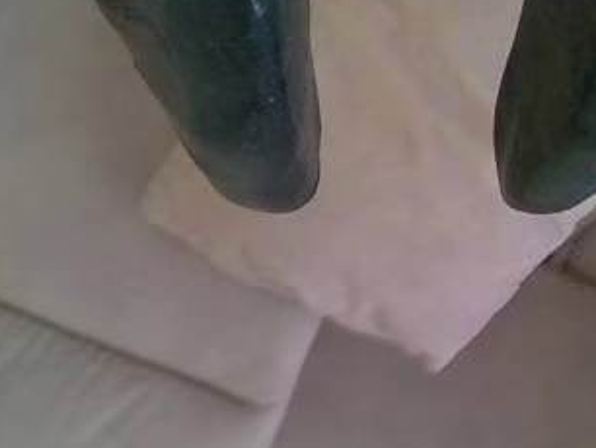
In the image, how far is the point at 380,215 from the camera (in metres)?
0.658

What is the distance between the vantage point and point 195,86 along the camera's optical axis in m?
0.069

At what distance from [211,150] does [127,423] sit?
2.402ft

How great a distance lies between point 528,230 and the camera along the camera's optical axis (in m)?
0.683

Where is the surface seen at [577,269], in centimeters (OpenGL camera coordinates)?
(31.2, -5.1, -86.7)

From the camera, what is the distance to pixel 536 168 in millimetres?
90

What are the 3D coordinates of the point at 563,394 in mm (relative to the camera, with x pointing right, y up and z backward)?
(290, -186, -842)

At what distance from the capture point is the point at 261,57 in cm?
6.5

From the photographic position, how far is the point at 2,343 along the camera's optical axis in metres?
0.776

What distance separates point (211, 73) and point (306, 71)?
1.1 cm

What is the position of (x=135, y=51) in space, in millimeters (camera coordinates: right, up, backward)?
(-14, 15, -70)

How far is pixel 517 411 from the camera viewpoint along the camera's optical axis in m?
0.840

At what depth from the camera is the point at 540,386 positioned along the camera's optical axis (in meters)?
0.842

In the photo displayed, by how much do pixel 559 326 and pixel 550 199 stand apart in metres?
0.806

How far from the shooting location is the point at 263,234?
690 millimetres
